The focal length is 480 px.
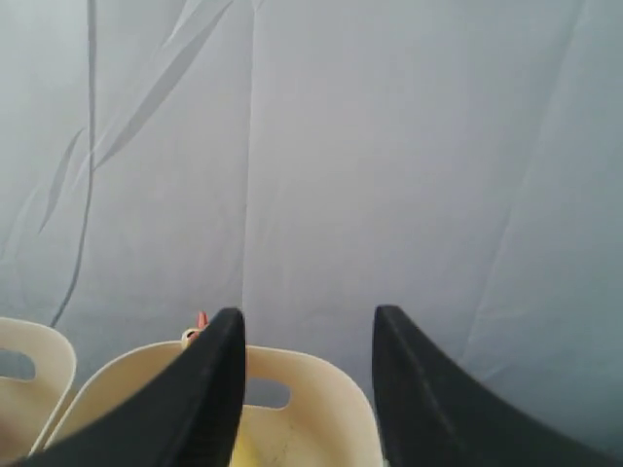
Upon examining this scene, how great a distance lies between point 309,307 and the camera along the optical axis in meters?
0.516

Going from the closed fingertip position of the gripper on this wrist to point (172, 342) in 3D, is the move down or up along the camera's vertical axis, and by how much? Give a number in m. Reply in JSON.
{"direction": "down", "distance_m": 0.056}

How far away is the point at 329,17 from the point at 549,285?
33.3 centimetres

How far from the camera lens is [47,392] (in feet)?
1.047

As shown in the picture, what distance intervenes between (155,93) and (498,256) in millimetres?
352

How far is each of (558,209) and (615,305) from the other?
0.132 metres

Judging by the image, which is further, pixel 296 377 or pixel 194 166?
pixel 194 166

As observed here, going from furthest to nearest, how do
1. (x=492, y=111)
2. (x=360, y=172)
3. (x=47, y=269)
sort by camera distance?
(x=47, y=269), (x=360, y=172), (x=492, y=111)

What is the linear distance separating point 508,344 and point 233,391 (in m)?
0.494

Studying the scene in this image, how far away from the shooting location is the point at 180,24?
384 mm

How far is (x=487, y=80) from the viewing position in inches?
15.43

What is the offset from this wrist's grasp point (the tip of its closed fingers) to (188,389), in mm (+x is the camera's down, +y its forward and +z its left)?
(-3, -40, 20)

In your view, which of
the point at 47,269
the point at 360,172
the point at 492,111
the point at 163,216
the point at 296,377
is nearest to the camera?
the point at 296,377

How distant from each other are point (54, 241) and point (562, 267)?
0.506 m

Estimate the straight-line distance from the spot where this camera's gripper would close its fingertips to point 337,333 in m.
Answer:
0.424

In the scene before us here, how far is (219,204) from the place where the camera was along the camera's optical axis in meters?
0.462

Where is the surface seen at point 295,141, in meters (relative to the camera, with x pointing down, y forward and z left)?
(-0.064, 0.427, 0.013)

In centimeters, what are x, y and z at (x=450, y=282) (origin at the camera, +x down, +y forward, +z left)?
(7.0, 48.8, -14.2)

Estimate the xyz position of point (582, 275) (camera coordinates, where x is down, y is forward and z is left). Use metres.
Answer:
(0.061, 0.473, -0.266)

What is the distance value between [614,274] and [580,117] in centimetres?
17.1

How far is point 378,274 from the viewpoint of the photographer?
0.489 meters

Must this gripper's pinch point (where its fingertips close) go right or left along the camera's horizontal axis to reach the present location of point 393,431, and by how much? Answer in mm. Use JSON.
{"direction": "right", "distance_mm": 17}

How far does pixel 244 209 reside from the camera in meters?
0.463

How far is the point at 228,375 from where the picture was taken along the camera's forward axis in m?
0.094

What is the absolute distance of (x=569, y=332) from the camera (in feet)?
1.660

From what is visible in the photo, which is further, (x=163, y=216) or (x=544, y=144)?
(x=163, y=216)

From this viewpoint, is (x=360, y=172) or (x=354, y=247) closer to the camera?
(x=360, y=172)
